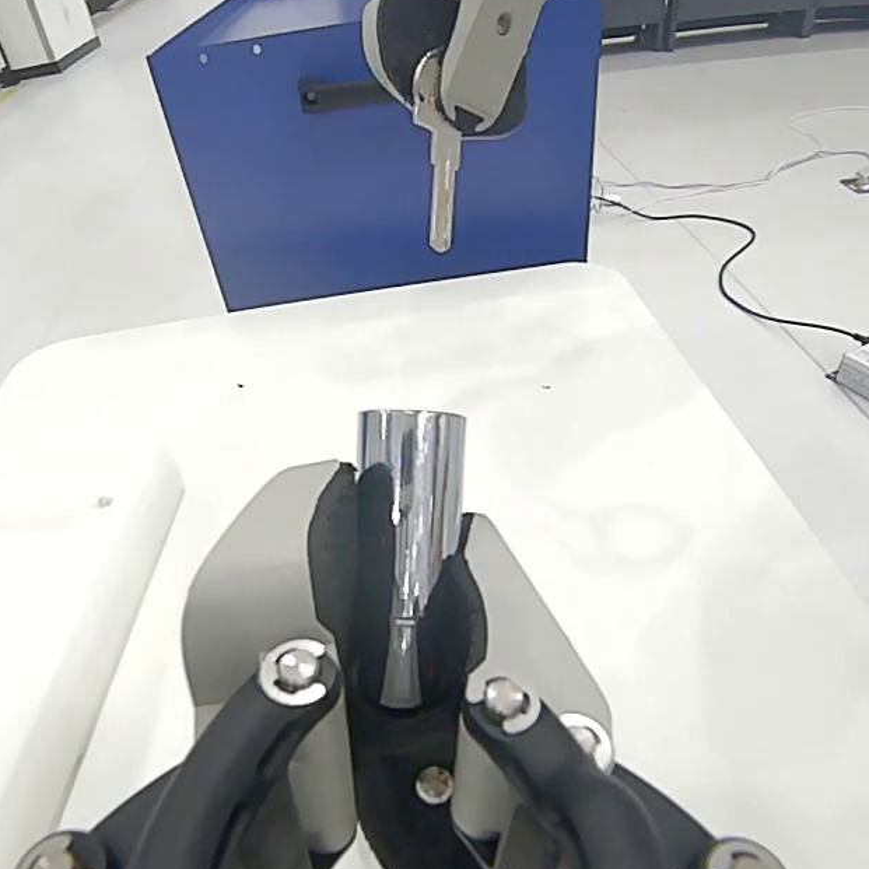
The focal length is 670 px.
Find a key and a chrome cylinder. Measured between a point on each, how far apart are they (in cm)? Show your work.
Key: at (447, 146), depth: about 21.4 cm
Chrome cylinder: at (416, 442), depth: about 11.4 cm
Gap in the image plane: about 11.0 cm
Depth gap = 21.4 - 11.4 = 10.0 cm
Distance = sqrt(gap in the image plane^2 + depth gap^2) = sqrt(11.0^2 + 10.0^2) = 14.9 cm
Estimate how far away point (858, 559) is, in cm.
110.9
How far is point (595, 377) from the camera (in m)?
0.514
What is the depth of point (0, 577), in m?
0.390
